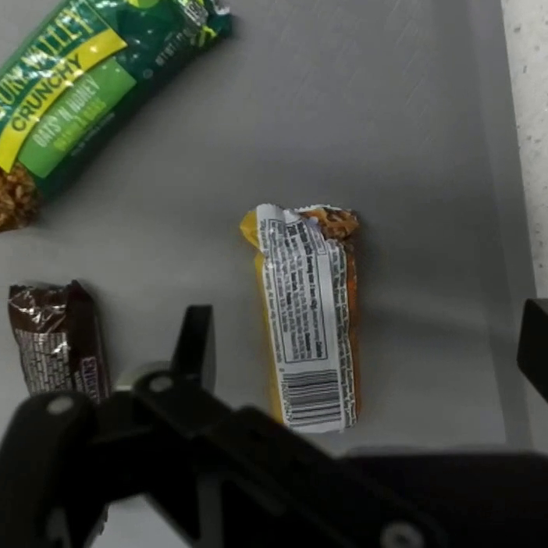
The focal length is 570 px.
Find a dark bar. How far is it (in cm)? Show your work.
Location: (61, 337)
Endpoints: (18, 349), (102, 333)
Span in the image = √((102 − 18)² + (349 − 333)²) = 86 px
True span ≈ 3.6 cm
Depth = focal length × true span ÷ span in the image = 570 × 3.6 ÷ 86 = 23.9 cm
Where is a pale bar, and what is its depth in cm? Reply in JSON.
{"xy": [311, 322], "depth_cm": 24.4}
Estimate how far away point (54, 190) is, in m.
0.23
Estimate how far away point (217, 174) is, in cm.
24.6
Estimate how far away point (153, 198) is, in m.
0.25
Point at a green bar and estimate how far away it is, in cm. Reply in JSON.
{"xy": [68, 103], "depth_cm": 20.6}
